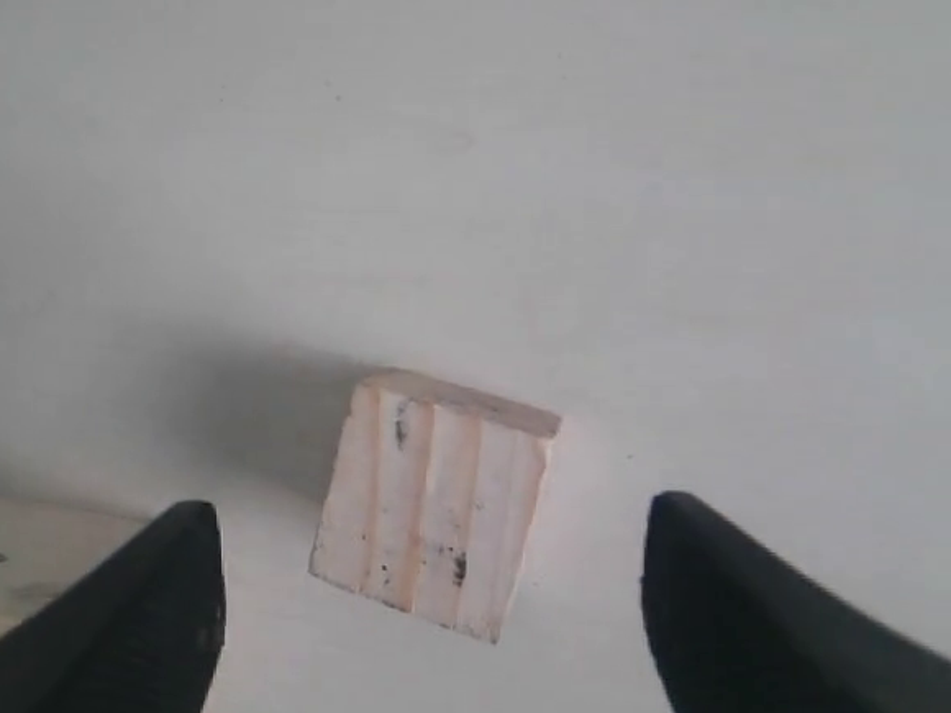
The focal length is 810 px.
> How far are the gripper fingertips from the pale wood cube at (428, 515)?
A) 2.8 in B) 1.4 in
A
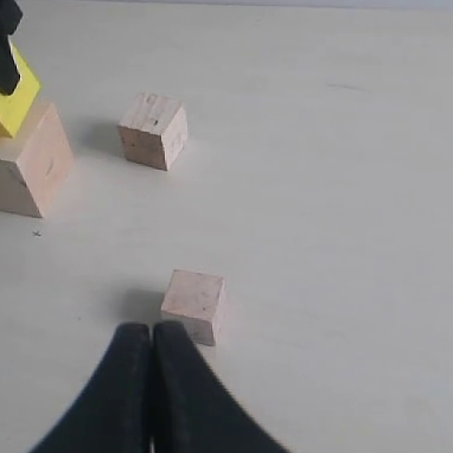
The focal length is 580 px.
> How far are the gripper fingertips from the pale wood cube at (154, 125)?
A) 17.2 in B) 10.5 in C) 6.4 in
A
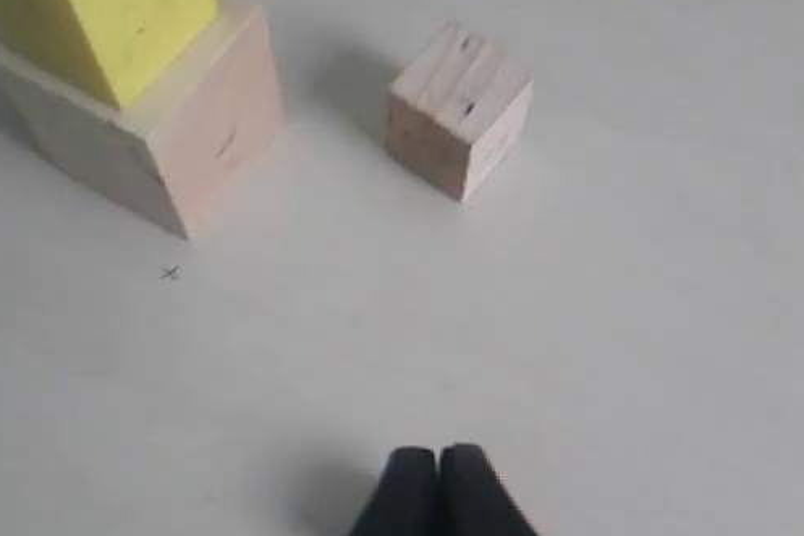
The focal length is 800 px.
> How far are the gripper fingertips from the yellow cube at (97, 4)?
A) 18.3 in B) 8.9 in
B
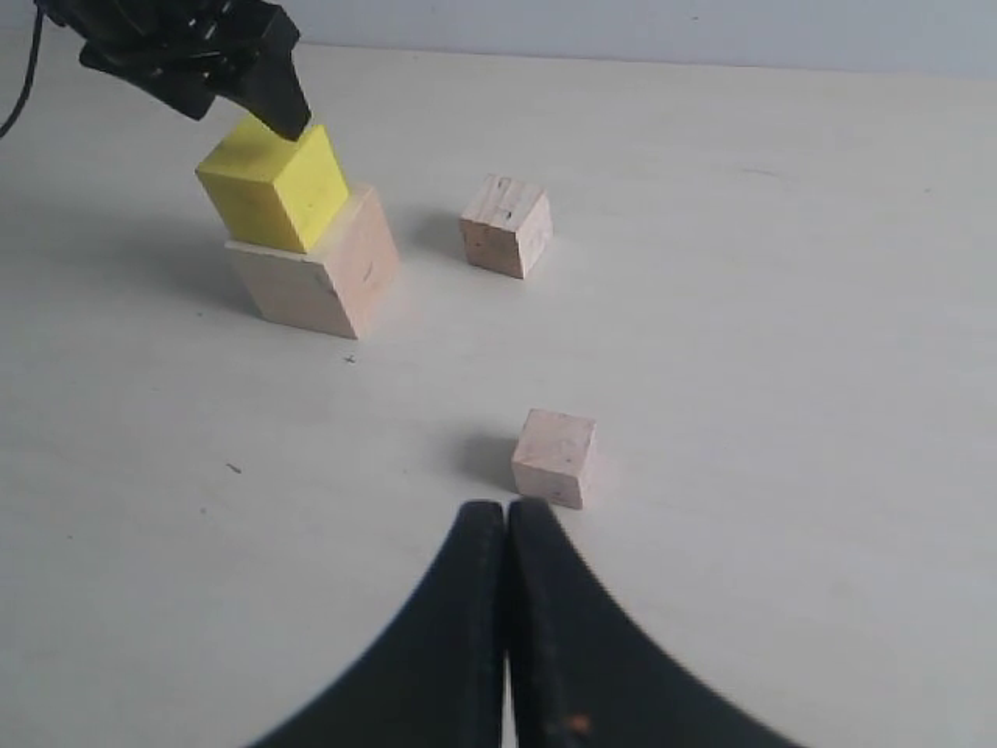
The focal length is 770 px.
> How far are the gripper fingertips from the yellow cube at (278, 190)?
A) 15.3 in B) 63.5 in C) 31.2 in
A
